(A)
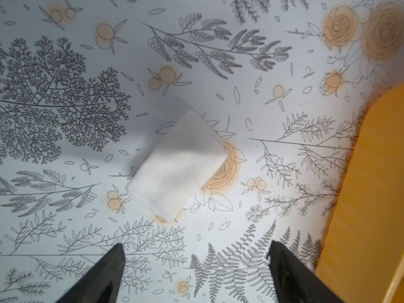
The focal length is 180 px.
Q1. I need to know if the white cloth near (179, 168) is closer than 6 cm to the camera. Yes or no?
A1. no

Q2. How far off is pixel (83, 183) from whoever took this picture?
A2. 13.9 cm

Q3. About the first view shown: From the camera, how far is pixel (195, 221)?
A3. 16.4 cm

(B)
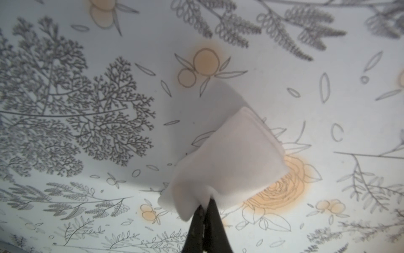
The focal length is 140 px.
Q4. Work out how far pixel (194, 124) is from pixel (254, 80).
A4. 3.6 cm

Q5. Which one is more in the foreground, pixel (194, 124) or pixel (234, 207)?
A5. pixel (194, 124)

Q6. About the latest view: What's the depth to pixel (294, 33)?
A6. 5.9 cm

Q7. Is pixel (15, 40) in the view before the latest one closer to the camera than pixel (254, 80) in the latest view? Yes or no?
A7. no

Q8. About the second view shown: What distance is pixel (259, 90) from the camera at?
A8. 6.8 cm

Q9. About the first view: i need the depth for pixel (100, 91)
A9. 12.6 cm

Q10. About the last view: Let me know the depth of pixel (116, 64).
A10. 6.7 cm

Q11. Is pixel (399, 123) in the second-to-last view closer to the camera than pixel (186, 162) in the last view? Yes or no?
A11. no

